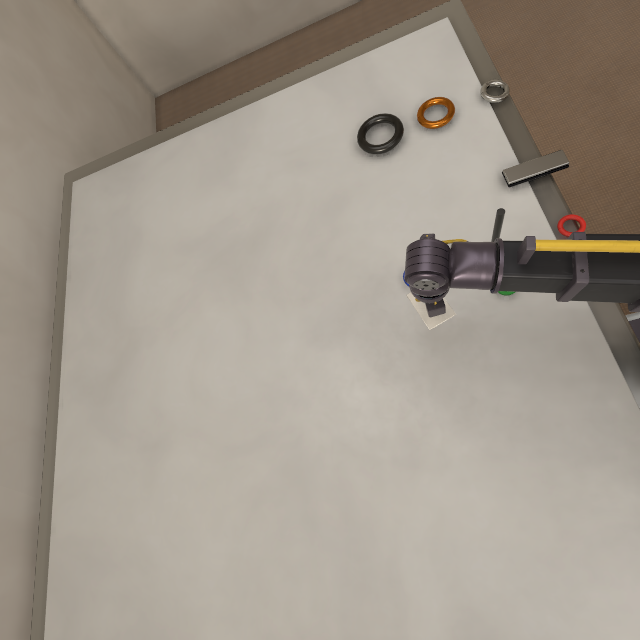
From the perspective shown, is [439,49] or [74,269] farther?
[74,269]

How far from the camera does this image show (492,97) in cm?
106.3

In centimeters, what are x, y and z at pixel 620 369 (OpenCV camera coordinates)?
(60.2, 9.9, 79.5)

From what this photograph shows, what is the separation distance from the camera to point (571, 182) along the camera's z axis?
5.616 ft

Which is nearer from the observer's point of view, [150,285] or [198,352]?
[198,352]

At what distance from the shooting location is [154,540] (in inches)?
38.45

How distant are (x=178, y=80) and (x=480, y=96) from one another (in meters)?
2.38

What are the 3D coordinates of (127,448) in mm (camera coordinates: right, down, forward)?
(-525, 350, 1082)

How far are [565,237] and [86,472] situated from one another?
137.0cm

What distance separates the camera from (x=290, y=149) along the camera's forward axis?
1.24 meters

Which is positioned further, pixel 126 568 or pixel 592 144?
pixel 592 144

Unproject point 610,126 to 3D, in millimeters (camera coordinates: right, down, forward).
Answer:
(1272, -847, 1737)

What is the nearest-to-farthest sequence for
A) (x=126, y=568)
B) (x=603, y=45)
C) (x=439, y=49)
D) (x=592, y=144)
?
(x=126, y=568) < (x=439, y=49) < (x=592, y=144) < (x=603, y=45)

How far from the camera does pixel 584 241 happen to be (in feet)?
1.69

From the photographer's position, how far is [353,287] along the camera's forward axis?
1.03 meters

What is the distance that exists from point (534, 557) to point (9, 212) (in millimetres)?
1874

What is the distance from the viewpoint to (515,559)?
29.50 inches

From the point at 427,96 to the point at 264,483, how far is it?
3.750ft

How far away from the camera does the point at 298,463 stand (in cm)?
92.9

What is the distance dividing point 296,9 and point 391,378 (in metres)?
2.57

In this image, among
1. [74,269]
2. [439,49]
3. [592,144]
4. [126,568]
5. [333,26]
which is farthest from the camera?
[333,26]

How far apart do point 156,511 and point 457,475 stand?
736mm

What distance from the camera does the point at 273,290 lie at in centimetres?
109.9
